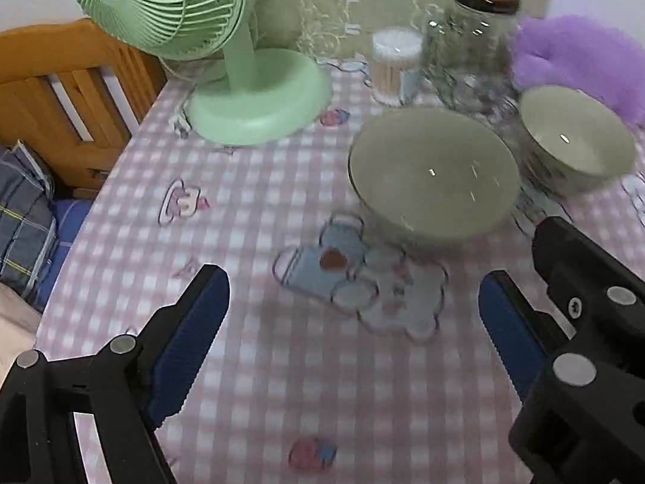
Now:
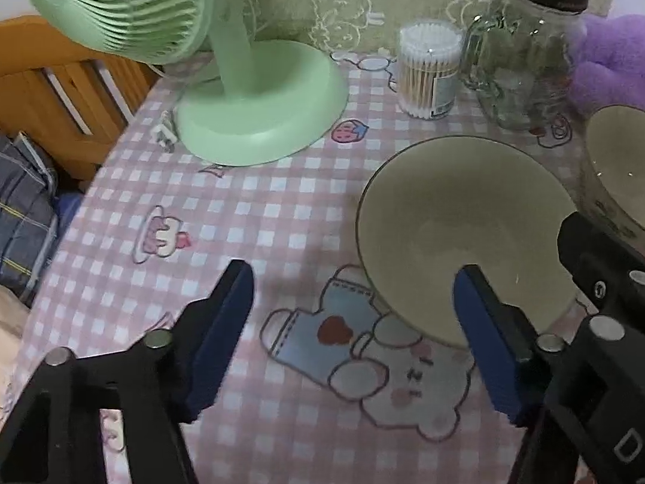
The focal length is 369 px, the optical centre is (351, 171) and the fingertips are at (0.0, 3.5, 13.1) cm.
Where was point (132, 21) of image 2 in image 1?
[181, 19]
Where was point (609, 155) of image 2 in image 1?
[543, 123]
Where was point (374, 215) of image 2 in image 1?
[363, 166]
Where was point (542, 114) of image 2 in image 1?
[491, 98]
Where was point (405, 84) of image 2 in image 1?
[378, 78]
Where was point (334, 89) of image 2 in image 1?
[320, 85]
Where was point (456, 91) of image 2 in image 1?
[419, 83]
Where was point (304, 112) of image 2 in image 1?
[297, 103]
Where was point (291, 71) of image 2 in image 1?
[285, 71]
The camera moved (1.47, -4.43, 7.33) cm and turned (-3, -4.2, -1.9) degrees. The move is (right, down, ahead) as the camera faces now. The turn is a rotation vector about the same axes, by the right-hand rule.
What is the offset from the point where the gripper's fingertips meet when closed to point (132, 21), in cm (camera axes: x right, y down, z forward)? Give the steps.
Match in image 1: (181, 19)
Lens distortion: too large to triangulate
Depth by eye ≈ 15.7 cm
Right of the camera ≈ -11.5 cm
Down from the camera ≈ -7.9 cm
From the fingertips = (right, down, depth) - fingertips = (-11.5, -7.9, 15.7) - (0.0, 3.5, 13.1) = (-11.5, -11.4, 2.6) cm
Would closing now pinch that exact spot? no
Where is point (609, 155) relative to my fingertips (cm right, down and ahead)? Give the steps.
Match in image 1: (543, 123)
Lens distortion: too large to triangulate
Depth by eye ≈ 23.5 cm
Right of the camera ≈ 20.1 cm
Down from the camera ≈ -1.2 cm
From the fingertips = (right, down, depth) - fingertips = (20.1, -1.2, 23.5) - (0.0, 3.5, 13.1) = (20.1, -4.7, 10.4) cm
Would closing now pinch that exact spot? no
